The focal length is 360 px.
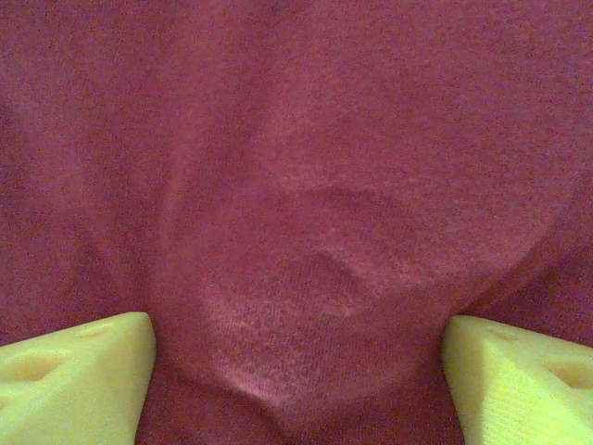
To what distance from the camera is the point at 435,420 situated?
0.301 ft

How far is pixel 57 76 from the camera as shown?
0.104 meters

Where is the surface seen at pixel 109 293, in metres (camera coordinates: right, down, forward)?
(-0.051, 0.020, 0.100)

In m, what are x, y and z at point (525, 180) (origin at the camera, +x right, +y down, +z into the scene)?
(0.055, -0.010, 0.086)

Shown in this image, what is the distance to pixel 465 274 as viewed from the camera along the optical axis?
0.087 meters

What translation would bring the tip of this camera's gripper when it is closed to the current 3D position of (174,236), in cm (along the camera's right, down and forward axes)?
(-3.3, -2.5, 0.1)

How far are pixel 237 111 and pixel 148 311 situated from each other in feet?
0.193

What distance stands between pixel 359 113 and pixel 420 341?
0.194 ft

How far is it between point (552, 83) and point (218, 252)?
0.090m

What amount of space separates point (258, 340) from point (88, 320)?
5.1cm

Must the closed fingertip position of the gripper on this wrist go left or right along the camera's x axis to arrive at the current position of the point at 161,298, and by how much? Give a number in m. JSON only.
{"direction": "left", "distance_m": 0.037}

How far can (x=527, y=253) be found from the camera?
0.285 feet

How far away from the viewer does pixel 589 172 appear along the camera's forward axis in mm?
85

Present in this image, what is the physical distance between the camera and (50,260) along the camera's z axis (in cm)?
10.2

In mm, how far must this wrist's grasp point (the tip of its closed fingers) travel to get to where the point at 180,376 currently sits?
34

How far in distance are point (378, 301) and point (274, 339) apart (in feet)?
0.085

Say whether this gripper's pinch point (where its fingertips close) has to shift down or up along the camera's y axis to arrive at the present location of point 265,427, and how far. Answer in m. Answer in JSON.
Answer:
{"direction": "down", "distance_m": 0.022}

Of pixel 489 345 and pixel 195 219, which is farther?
pixel 195 219

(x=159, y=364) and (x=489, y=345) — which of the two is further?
(x=159, y=364)

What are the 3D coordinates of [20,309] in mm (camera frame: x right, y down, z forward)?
(-79, 25, 103)

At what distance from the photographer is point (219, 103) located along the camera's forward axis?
0.308 ft

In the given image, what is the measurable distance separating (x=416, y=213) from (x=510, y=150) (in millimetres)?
27

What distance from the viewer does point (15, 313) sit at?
103 mm

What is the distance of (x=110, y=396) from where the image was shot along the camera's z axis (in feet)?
0.247
